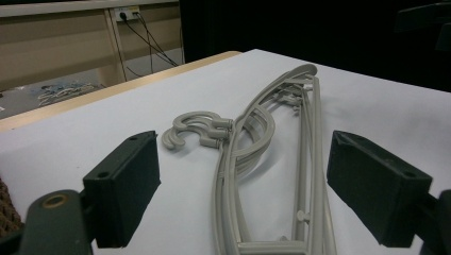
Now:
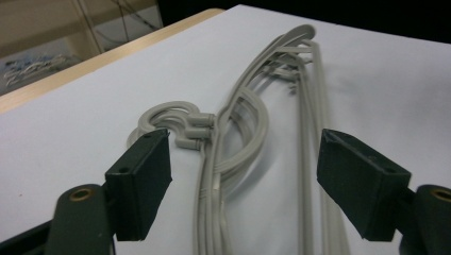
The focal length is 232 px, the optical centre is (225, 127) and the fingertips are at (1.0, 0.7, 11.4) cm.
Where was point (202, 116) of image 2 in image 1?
[223, 120]
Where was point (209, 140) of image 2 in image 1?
[227, 140]
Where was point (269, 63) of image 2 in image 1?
[279, 91]
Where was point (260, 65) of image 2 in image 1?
[271, 90]
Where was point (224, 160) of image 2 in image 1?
[239, 150]
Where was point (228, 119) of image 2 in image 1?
[242, 128]
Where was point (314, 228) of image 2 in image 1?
[307, 208]
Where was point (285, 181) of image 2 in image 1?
[286, 174]
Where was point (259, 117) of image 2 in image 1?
[267, 125]
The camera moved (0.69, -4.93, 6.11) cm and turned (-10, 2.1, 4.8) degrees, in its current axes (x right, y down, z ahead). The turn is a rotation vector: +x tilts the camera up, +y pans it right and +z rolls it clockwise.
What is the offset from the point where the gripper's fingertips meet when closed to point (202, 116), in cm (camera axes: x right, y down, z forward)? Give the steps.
In image 1: (223, 120)
Lens distortion: small
With the camera's turn undone = (223, 120) rotated by (10, -2.1, -4.8) degrees = (212, 79)
Parallax in y = 79 − 116 = -37 px
Pixels from centre = 79 − 127 = -48 px
Depth = (focal length × move down − pixels from centre × move ahead) / parallax = (232 × (-4.93) − (-48) × 6.11) / (-37) = (-1143.76 − (-293.28)) / (-37) = -850.48 / (-37) = 23.0 cm
Right of the camera = (x − centre x) × depth / focal length = (202 − 225) × 23.0 / 232 = -2.3 cm
Down from the camera = (y − centre y) × depth / focal length = (116 − 127) × 23.0 / 232 = -1.1 cm
Offset = (right, down, depth) − fingertips = (-2.3, -1.1, 23.0) − (1.0, 0.7, 11.4) = (-3.3, -1.8, 11.6) cm
If I closed now, would that point be between the fingertips? no
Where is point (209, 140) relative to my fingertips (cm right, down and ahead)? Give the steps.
In image 1: (227, 140)
Lens distortion: small
With the camera's turn undone = (227, 140) rotated by (10, -2.1, -4.8) degrees = (218, 100)
Parallax in y = 100 − 140 = -40 px
Pixels from centre = 100 − 127 = -27 px
Depth = (focal length × move down − pixels from centre × move ahead) / parallax = (232 × (-4.93) − (-27) × 6.11) / (-40) = (-1143.76 − (-164.97)) / (-40) = -978.79 / (-40) = 24.5 cm
Right of the camera = (x − centre x) × depth / focal length = (209 − 225) × 24.5 / 232 = -1.7 cm
Down from the camera = (y − centre y) × depth / focal length = (140 − 127) × 24.5 / 232 = 1.4 cm
Offset = (right, down, depth) − fingertips = (-1.7, 1.4, 24.5) − (1.0, 0.7, 11.4) = (-2.7, 0.7, 13.1) cm
If I closed now, would that point be between the fingertips? no
